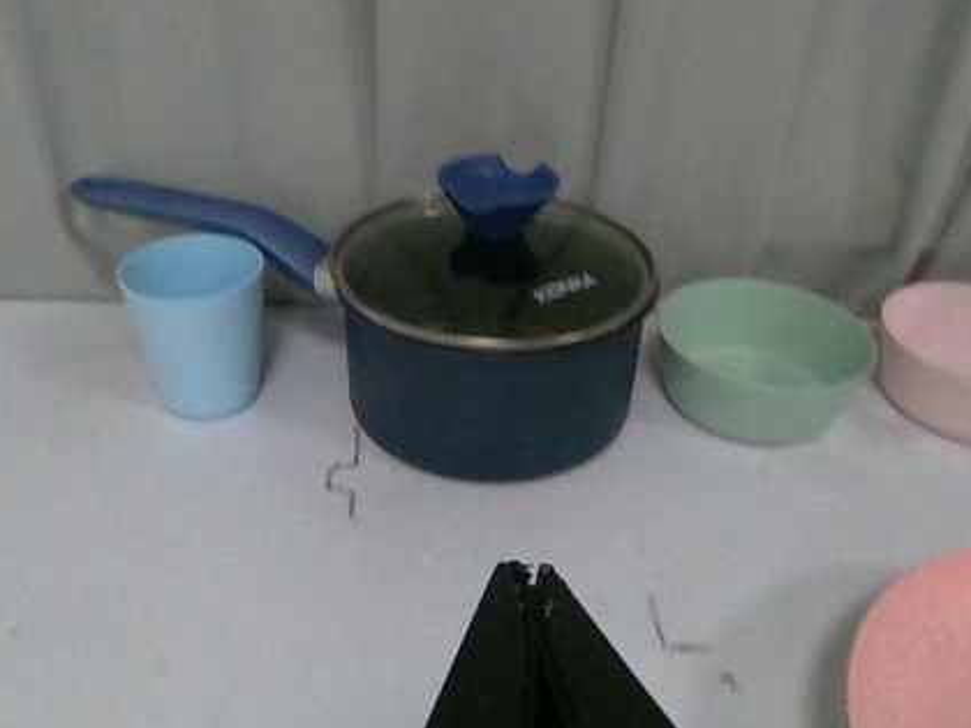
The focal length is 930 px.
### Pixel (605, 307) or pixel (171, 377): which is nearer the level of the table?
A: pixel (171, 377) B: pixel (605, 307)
A

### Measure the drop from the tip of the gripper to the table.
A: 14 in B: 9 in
B

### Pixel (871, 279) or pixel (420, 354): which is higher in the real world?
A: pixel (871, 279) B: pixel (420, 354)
B

